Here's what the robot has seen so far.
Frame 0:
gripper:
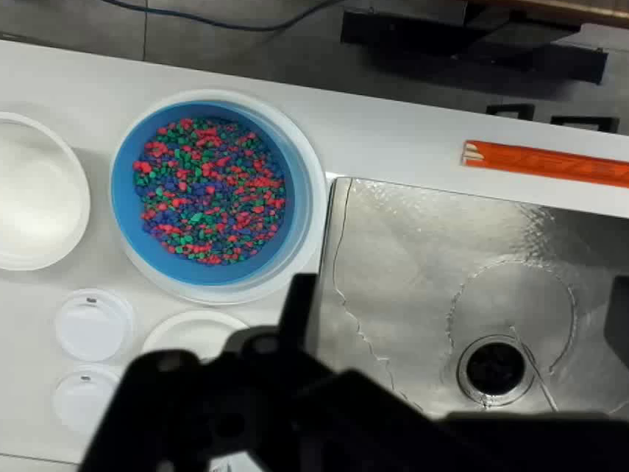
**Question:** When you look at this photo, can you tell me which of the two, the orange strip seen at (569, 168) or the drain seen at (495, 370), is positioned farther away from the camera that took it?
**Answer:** The drain

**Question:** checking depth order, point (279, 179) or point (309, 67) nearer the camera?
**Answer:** Point (279, 179)

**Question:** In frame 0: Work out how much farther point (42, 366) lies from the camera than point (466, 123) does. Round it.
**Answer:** 10 centimeters

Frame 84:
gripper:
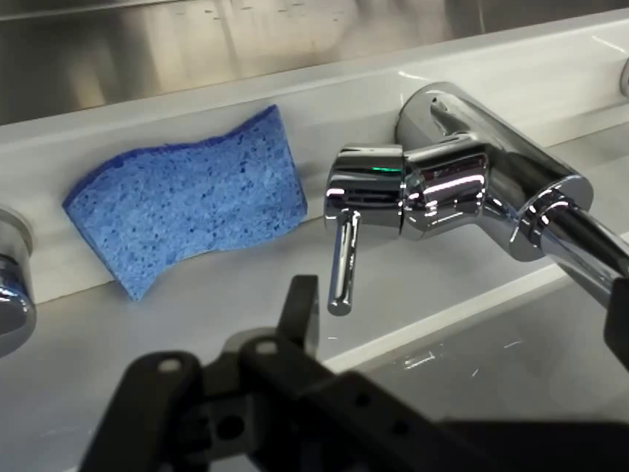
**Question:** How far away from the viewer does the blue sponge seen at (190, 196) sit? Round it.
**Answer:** 27 centimeters

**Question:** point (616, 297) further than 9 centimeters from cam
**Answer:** Yes

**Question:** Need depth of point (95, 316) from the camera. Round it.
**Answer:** 29 centimeters

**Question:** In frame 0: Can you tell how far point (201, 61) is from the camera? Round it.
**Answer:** 142 centimeters

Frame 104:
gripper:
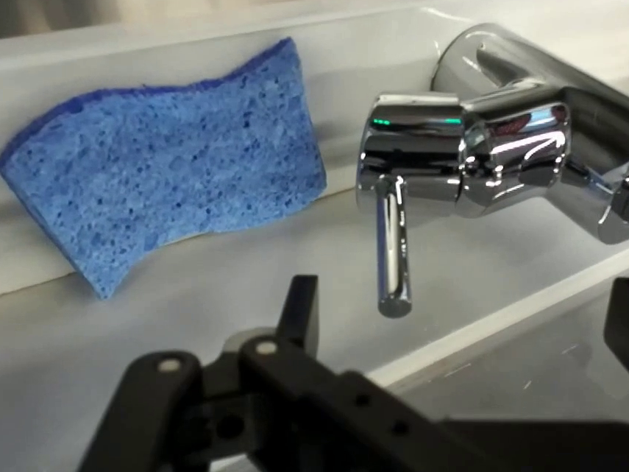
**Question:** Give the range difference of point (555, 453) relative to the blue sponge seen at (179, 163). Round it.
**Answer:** -12 centimeters

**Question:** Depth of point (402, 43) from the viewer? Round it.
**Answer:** 24 centimeters

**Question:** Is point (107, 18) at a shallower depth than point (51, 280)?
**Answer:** Yes

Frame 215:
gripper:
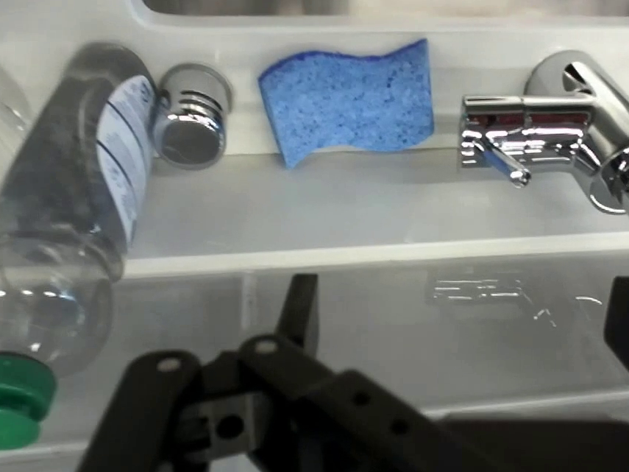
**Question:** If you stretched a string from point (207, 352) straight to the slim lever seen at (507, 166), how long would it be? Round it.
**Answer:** 20 centimeters

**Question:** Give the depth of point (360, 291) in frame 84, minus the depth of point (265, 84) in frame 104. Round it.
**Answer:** 9 centimeters

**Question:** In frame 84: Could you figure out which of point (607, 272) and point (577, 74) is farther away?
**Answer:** Point (577, 74)

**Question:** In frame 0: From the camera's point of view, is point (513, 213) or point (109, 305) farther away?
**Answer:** Point (513, 213)

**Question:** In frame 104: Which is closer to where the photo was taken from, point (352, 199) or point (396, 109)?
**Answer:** Point (396, 109)

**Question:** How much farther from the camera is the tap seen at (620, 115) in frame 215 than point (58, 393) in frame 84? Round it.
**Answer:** 4 centimeters

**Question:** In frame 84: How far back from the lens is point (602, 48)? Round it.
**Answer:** 37 centimeters

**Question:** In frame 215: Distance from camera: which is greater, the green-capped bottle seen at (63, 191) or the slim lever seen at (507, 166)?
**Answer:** The slim lever

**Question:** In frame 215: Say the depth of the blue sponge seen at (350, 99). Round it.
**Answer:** 35 centimeters

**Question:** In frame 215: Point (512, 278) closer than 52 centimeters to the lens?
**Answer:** Yes

